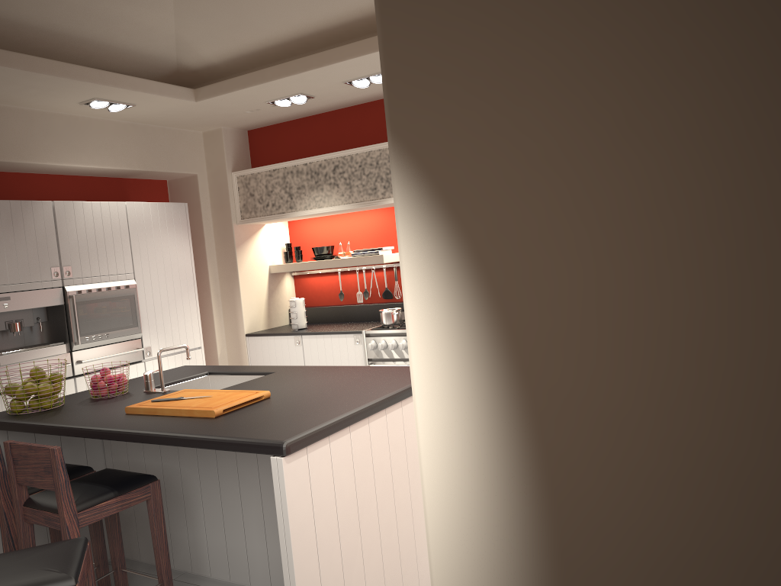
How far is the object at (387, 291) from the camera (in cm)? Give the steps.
Edges: (385, 266), (385, 299)
Physical span ≈ 32.5 cm
Span in pixels = 299 - 266 = 33 px
Focal length ≈ 680 px
Depth = focal length × physical span / span in pixels = 680 × 32.5 / 33 = 669.7 cm
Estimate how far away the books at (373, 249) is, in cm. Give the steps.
Edges: (352, 253), (394, 248)
Physical span ≈ 40.8 cm
Span in pixels = √((394 - 352)² + (253 - 248)²) = 42 px
Depth = focal length × physical span / span in pixels = 680 × 40.8 / 42 = 660.6 cm
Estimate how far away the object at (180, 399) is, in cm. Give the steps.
Edges: (151, 400), (209, 396)
Physical span ≈ 27.7 cm
Span in pixels = √((209 - 151)² + (400 - 396)²) = 58 px
Depth = focal length × physical span / span in pixels = 680 × 27.7 / 58 = 324.8 cm
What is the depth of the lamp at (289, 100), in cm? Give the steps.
Edges: (270, 104), (313, 97)
Physical span ≈ 36.1 cm
Span in pixels = √((313 - 270)² + (104 - 97)²) = 44 px
Depth = focal length × physical span / span in pixels = 680 × 36.1 / 44 = 557.9 cm
